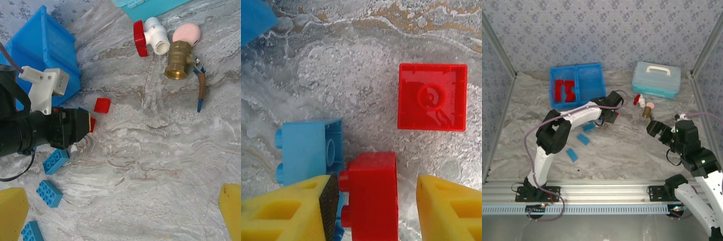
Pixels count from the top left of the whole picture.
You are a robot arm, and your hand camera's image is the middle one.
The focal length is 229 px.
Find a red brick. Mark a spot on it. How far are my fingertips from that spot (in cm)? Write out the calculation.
Where the fingertips would meet: at (375, 187), depth ≈ 9.3 cm
Red brick: at (370, 191), depth ≈ 9.2 cm
Forward = object depth - fingertip depth = 9.2 - 9.3 = -0.1 cm
Right of the fingertips ≈ -0.2 cm
Down from the fingertips ≈ 0.1 cm
Total distance = sqrt(forward^2 + right^2 + down^2) = sqrt((-0.1)^2 + (-0.2)^2 + 0.1^2) = 0.2 cm
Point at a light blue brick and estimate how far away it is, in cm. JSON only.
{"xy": [306, 151], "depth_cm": 9.5}
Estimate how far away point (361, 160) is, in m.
0.11
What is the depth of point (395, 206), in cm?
9.1
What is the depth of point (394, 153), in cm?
12.0
